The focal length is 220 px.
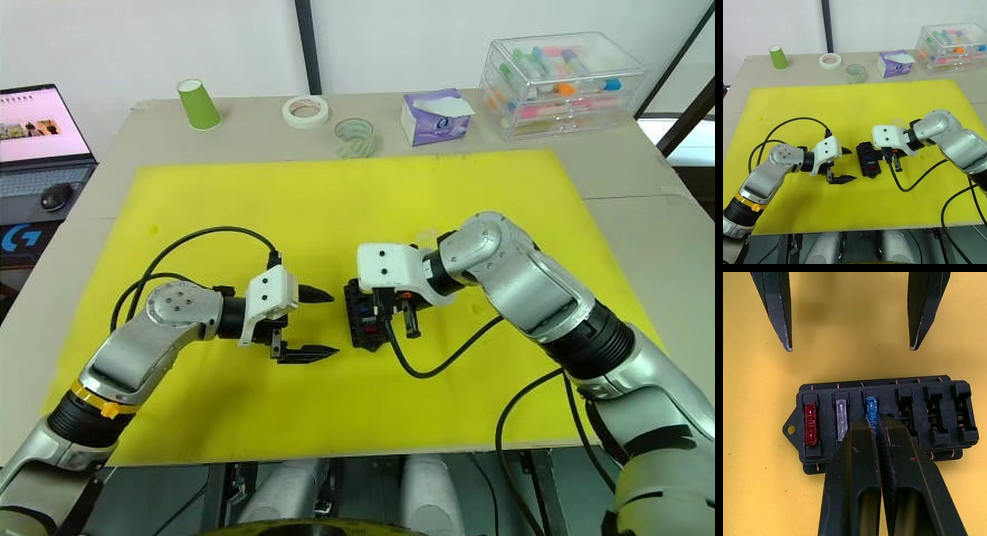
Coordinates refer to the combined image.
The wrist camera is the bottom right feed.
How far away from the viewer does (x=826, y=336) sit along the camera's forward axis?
0.485 ft

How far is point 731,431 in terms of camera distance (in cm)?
13.0

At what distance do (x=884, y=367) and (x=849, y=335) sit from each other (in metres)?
0.033

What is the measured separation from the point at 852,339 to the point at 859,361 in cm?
1.7

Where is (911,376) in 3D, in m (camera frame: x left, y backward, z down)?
(-0.038, -0.147, -0.018)

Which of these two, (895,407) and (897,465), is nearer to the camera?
(897,465)

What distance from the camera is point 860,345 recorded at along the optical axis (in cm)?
14.9

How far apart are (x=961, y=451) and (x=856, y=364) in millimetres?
85

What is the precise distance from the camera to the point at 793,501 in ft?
0.413

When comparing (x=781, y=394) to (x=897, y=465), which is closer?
(x=897, y=465)

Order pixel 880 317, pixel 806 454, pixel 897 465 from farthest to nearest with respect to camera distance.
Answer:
pixel 880 317
pixel 806 454
pixel 897 465

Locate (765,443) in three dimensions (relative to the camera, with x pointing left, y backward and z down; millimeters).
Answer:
(54, -130, 24)

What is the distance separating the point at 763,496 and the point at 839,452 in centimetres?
8.2

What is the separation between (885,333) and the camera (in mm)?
151

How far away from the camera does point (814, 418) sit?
11.0 cm

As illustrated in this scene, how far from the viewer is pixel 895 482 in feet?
0.198

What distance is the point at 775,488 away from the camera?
126mm
